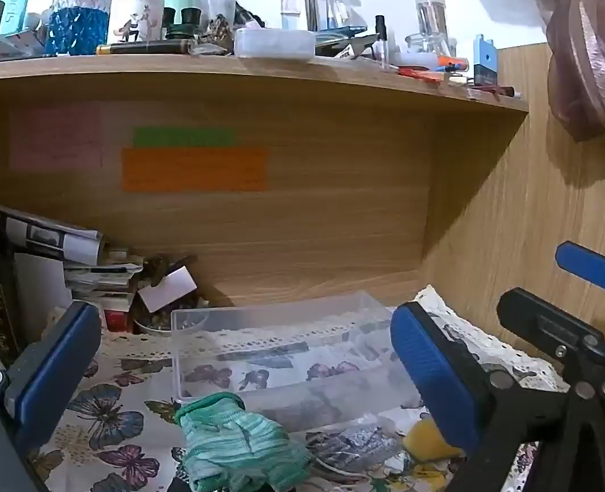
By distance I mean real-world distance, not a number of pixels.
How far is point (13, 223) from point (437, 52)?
23.02 inches

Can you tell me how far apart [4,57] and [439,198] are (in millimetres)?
662

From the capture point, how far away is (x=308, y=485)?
22.4 centimetres

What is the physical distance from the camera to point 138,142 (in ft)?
1.38

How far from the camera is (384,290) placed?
65.2cm

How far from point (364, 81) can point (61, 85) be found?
0.28 m

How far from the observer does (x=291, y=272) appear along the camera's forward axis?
0.57 metres

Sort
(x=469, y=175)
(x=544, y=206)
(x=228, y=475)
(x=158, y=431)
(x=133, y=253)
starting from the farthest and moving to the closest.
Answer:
(x=469, y=175), (x=133, y=253), (x=544, y=206), (x=158, y=431), (x=228, y=475)

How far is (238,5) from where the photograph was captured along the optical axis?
34.2 cm

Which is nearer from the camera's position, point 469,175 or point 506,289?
point 506,289

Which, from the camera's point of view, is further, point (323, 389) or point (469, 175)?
point (469, 175)

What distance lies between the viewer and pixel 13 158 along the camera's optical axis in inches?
13.76

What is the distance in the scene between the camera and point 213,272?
51.7cm

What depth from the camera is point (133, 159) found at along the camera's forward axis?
42.4cm

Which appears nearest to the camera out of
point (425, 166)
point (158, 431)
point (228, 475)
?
point (228, 475)

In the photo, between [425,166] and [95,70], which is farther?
[425,166]

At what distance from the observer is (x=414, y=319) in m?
0.10

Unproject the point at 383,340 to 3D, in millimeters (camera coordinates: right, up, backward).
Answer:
(106, -121, -431)

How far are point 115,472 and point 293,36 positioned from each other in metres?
0.39

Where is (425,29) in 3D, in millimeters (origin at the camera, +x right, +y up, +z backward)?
(222, 347, -473)

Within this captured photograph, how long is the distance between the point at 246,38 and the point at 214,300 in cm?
40.1

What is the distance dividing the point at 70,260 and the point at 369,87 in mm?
357

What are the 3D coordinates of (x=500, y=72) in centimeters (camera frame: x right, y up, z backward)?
(31.3, 24.4, -41.7)
